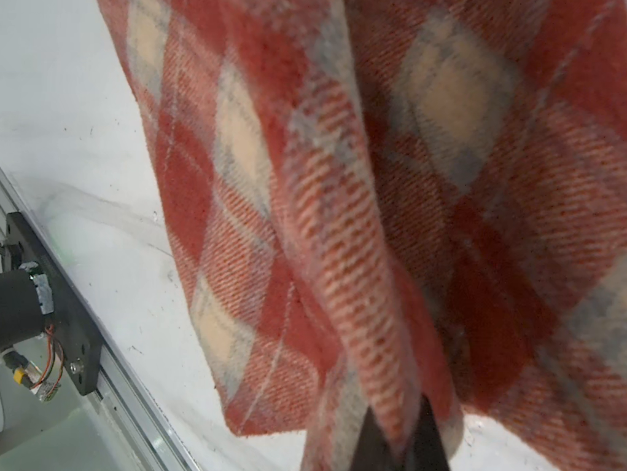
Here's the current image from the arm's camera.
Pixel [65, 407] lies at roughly 50.6 centimeters from the camera.
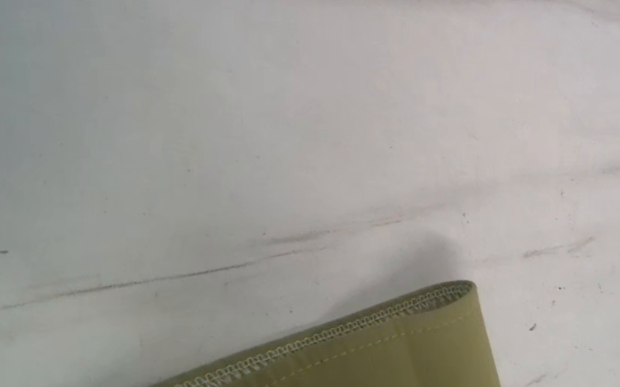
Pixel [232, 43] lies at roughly 19.0 centimeters from the camera.
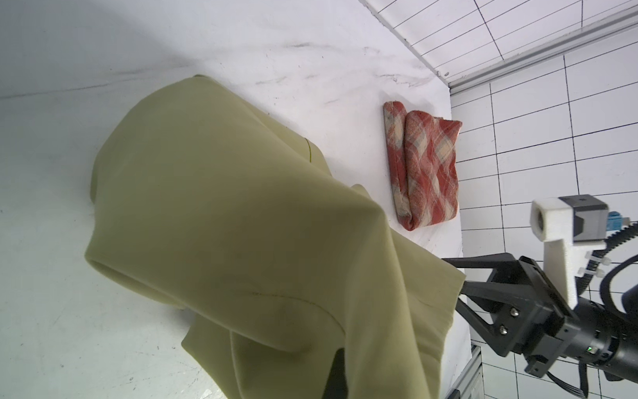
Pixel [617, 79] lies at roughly 52.4 centimeters from the camera.
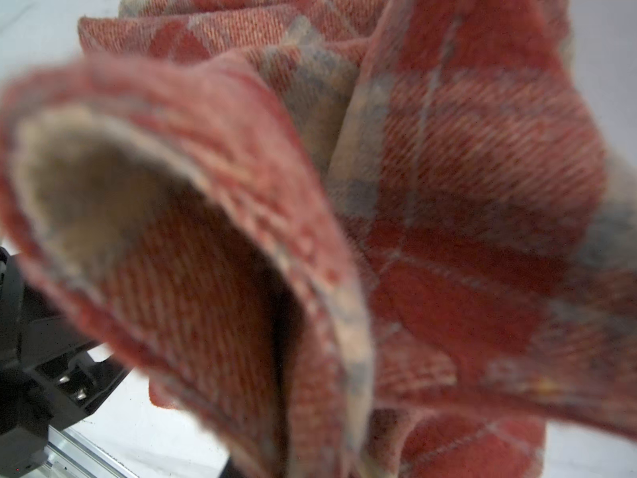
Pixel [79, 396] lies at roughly 13.0 centimeters from the camera.
